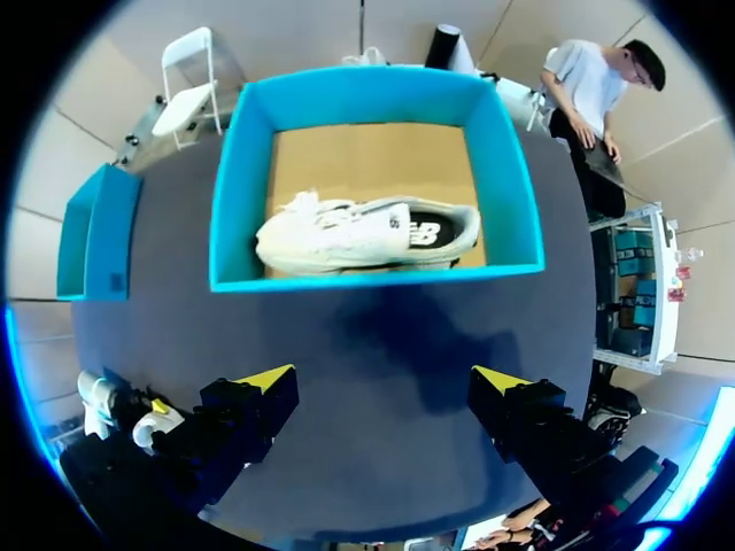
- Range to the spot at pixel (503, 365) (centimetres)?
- I'd say 37.2 centimetres.
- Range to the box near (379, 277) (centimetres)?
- I'd say 22.2 centimetres.
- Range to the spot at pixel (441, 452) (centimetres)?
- I'd say 35.7 centimetres.
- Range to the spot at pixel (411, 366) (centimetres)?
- I'd say 36.0 centimetres.
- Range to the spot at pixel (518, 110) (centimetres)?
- I'd say 127.5 centimetres.
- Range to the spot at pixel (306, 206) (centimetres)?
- I'd say 26.7 centimetres.
